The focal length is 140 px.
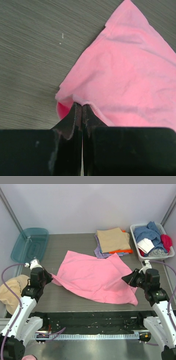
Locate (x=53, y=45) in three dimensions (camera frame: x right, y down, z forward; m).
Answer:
(-0.068, -0.084, 0.282)

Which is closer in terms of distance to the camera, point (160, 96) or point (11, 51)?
point (11, 51)

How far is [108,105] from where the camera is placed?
31.3cm

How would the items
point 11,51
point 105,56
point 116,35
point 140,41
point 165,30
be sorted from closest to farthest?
point 11,51
point 105,56
point 116,35
point 140,41
point 165,30

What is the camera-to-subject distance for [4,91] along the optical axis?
0.789 feet

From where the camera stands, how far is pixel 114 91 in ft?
1.059

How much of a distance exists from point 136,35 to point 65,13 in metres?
0.183

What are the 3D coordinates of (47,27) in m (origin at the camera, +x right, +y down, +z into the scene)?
(-0.079, -0.119, 0.280)

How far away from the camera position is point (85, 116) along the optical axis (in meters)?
0.103

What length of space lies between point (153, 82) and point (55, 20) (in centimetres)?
27.2

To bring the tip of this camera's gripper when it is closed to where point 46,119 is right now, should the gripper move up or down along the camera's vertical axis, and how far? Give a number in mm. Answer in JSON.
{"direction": "down", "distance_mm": 40}

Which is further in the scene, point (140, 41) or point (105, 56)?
point (140, 41)

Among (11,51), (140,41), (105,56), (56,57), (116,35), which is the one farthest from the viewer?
(140,41)

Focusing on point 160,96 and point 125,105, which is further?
point 160,96

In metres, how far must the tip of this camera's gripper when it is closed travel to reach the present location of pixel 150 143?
0.118

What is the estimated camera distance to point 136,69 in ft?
1.143

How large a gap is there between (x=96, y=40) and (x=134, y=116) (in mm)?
191

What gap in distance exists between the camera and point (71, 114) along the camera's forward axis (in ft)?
0.347

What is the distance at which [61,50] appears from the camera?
0.288 m

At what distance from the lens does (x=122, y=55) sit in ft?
1.095

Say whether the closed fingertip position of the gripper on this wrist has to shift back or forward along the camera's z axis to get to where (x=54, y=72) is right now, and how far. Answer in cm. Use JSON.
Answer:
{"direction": "forward", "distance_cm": 12.9}

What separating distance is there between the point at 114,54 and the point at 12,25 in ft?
0.693

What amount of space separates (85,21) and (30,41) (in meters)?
0.128

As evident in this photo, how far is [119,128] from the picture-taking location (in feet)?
0.114

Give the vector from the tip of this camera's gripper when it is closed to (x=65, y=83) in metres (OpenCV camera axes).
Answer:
(-0.038, -0.028, 0.135)

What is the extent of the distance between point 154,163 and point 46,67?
0.871 ft

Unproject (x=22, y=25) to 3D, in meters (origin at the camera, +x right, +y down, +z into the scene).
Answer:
(-0.121, -0.115, 0.261)
